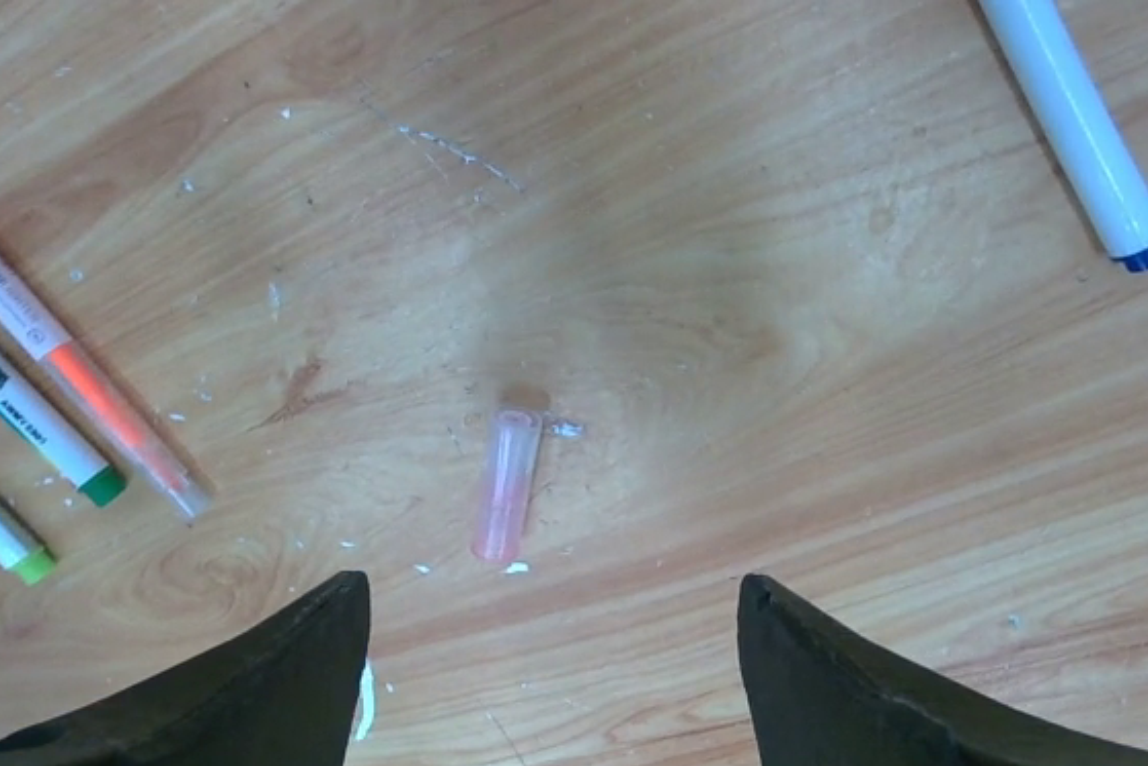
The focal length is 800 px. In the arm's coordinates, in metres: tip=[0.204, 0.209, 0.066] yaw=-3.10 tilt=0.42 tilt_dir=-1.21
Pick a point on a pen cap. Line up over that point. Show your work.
Pen cap: pixel (516, 430)
Spot straight below the gripper: (563, 467)
Gap right in the image ≈ -0.012 m
Gap up in the image ≈ 0.009 m
Image right, in the arm's axes = (cos(yaw), sin(yaw)) = (cos(-3.10), sin(-3.10)) = (-0.999, -0.042)
Image up, in the arm's axes = (-sin(yaw), cos(yaw)) = (0.042, -0.999)
Move = gap right × image right + gap up × image up = -0.012 × (-0.999, -0.042) + 0.009 × (0.042, -0.999) = (0.012, -0.008) m
New position = tip + move = (0.204, 0.209) + (0.012, -0.008) = (0.216, 0.201) m
Distance to move = √(0.012² + (-0.008)²) = 0.014 m
Already lined up (within 0.02 m)? 0.014 < 0.02, so yes
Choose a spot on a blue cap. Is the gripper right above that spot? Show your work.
Blue cap: pixel (1142, 261)
Spot straight below the gripper: (563, 467)
Gap right in the image ≈ 0.113 m
Gap up in the image ≈ 0.055 m
Image right, in the arm's axes = (cos(yaw), sin(yaw)) = (cos(-3.10), sin(-3.10)) = (-0.999, -0.042)
Image up, in the arm's axes = (-sin(yaw), cos(yaw)) = (0.042, -0.999)
Move = gap right × image right + gap up × image up = 0.113 × (-0.999, -0.042) + 0.055 × (0.042, -0.999) = (-0.111, -0.060) m
New position = tip + move = (0.204, 0.209) + (-0.111, -0.060) = (0.093, 0.149) m
Distance to move = √((-0.111)² + (-0.060)²) = 0.126 m
Lined up (within 0.02 m)? 0.126 ≥ 0.02, so no
